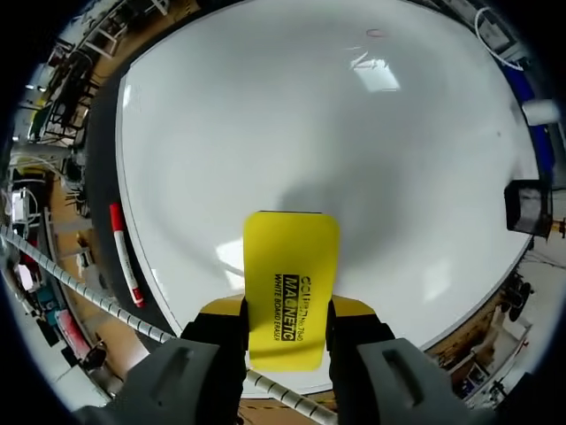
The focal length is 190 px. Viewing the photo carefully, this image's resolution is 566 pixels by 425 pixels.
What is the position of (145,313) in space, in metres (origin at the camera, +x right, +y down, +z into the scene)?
(-0.206, 0.141, 0.184)

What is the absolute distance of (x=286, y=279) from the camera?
3.46 inches

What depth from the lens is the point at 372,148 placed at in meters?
0.145

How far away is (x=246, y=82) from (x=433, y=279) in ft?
0.936

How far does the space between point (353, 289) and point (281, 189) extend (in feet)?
0.368

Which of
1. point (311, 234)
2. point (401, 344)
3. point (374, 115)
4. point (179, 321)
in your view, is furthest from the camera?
point (179, 321)

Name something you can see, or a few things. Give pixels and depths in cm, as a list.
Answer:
- yellow eraser (292, 257): 8.8 cm

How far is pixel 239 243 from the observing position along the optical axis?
0.159 metres

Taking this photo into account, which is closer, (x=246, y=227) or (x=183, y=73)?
(x=246, y=227)

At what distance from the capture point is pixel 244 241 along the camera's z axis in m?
0.089

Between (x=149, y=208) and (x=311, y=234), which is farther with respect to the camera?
(x=149, y=208)

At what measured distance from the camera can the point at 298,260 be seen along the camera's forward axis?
0.088 m

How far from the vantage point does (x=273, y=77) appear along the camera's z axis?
145mm

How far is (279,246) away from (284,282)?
0.018m

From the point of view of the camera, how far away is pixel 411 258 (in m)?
0.150

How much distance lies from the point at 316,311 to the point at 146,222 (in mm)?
193

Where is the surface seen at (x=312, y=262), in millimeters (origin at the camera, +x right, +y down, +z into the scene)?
(12, 22, 88)

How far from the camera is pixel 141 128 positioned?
15.6 centimetres
